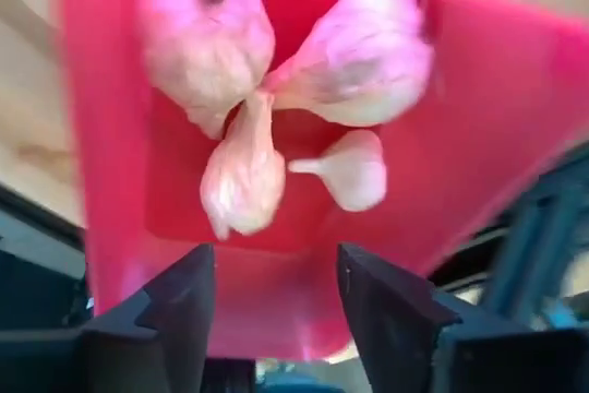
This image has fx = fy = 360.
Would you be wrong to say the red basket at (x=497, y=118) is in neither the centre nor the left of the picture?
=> no
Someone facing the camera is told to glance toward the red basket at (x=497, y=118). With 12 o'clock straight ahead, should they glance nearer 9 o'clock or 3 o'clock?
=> 9 o'clock
